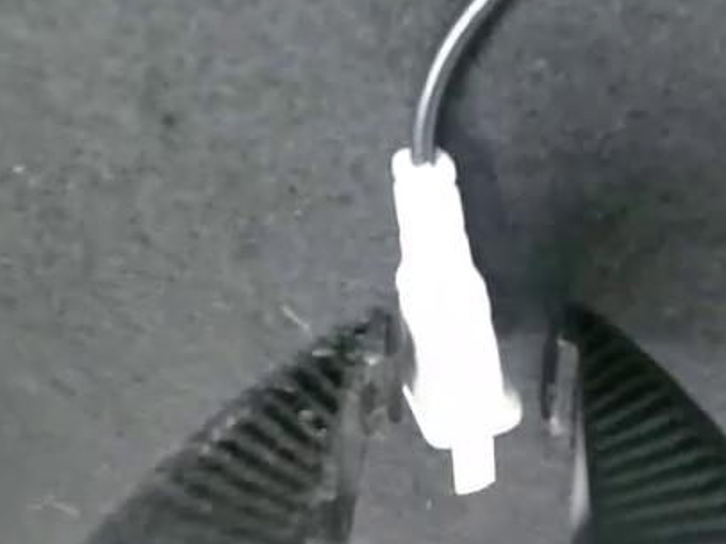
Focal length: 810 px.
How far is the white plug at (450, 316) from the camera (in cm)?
12.4
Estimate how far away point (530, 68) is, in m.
0.10
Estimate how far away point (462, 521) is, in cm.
16.7
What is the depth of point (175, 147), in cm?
11.3
